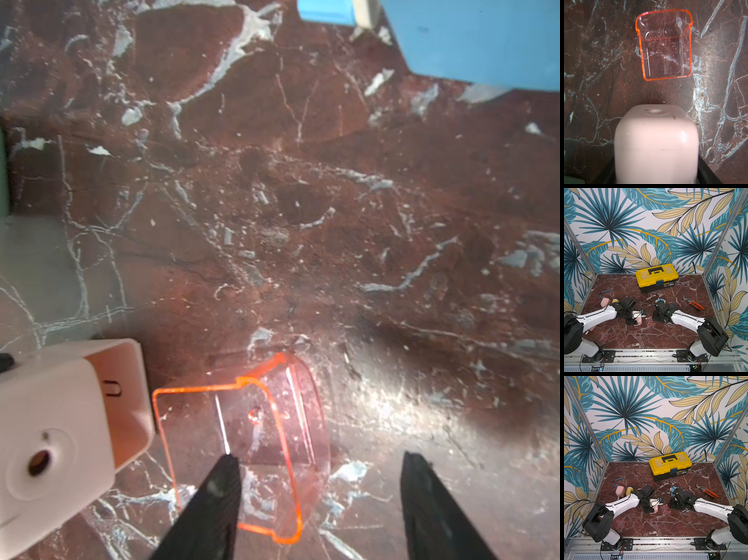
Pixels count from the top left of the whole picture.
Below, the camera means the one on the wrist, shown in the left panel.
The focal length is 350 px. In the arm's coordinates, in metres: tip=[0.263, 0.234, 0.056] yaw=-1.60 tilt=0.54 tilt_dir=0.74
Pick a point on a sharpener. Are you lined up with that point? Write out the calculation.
Sharpener: pixel (14, 452)
Going straight down, the gripper lands at: (367, 401)
Offset right in the picture: about -0.105 m
Offset up in the picture: about -0.010 m
Picture right, in the arm's axes = (cos(yaw), sin(yaw)) = (cos(-1.60), sin(-1.60)) = (-0.029, -1.000)
Picture up, in the arm's axes = (-sin(yaw), cos(yaw)) = (1.000, -0.029)
Move = offset right * picture right + offset up * picture up = -0.105 * (-0.029, -1.000) + (-0.010) * (1.000, -0.029) = (-0.007, 0.105) m
Target = tip + move = (0.263, 0.234) + (-0.007, 0.105) = (0.256, 0.339) m
Length of the move = sqrt((-0.007)^2 + 0.105^2) = 0.105 m
Lined up (within 0.02 m)? 0.105 >= 0.02, so no
